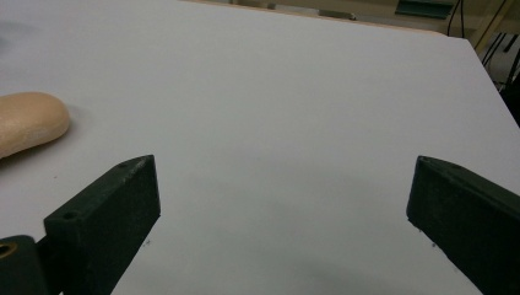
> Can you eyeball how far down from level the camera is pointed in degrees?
~44°
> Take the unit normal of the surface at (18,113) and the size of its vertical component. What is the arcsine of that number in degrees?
~86°
